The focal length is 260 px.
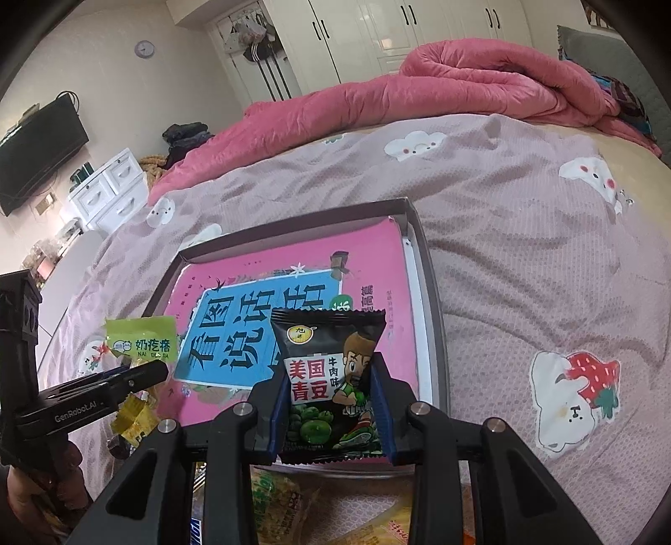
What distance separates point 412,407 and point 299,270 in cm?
19.4

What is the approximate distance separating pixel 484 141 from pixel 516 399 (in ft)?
1.162

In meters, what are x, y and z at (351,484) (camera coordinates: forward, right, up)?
(0.122, 0.011, -0.114)

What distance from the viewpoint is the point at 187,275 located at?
1.009 feet

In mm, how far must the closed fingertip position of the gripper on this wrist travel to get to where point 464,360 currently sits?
89

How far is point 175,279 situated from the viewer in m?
0.299

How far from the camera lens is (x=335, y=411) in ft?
0.315

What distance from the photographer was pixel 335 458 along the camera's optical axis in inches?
3.77

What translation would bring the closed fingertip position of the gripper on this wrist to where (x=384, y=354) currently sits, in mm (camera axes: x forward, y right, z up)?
(41, 34, -5)

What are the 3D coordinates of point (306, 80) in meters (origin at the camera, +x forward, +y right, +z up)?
(1.839, -0.248, 2.047)

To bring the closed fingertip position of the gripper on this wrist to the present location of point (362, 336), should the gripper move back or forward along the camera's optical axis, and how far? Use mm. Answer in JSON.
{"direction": "back", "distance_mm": 25}

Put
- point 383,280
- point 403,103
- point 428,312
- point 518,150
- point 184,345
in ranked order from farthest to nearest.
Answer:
point 403,103 > point 518,150 > point 184,345 > point 383,280 > point 428,312

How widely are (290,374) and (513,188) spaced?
28.6 centimetres

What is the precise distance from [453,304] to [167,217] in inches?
23.71

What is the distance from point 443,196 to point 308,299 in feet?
0.585

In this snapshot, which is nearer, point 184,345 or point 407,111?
point 184,345

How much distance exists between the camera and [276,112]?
24.40 inches

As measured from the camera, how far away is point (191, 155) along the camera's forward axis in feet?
2.283

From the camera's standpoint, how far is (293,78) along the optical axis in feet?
7.431

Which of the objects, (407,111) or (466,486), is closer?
(466,486)

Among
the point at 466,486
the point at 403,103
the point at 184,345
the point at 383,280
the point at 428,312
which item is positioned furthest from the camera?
the point at 403,103

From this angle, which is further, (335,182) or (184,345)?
(335,182)

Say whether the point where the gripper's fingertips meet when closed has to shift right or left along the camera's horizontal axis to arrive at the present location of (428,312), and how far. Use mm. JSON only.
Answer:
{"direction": "right", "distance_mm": 65}

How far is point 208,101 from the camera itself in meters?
2.018

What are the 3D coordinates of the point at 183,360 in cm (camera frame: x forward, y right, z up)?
(22.1, -15.0, -6.8)

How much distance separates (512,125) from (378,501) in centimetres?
54.7

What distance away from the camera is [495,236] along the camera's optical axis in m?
0.180
